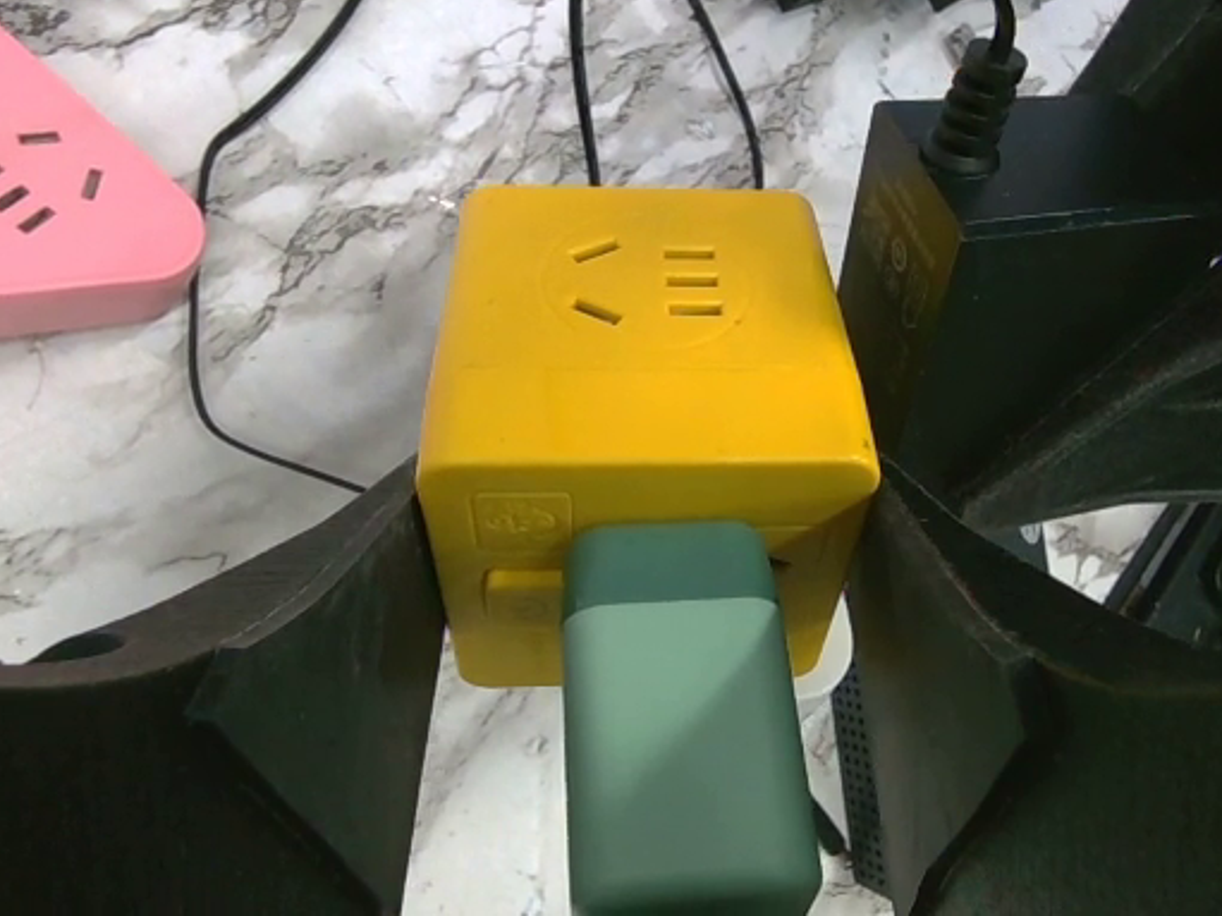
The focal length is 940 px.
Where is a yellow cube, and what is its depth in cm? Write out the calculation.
Pixel: (644, 364)
Edges: (424, 436), (869, 436)
Span in pixels = 869 - 424 = 445 px
Real span ≈ 5.6 cm
Depth = focal length · real span / span in pixels = 940 · 5.6 / 445 = 11.8 cm
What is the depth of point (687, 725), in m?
0.102
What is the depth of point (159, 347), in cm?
23.9
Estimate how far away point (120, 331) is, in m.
0.235
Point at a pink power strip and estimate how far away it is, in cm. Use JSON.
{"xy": [58, 228], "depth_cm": 20.1}
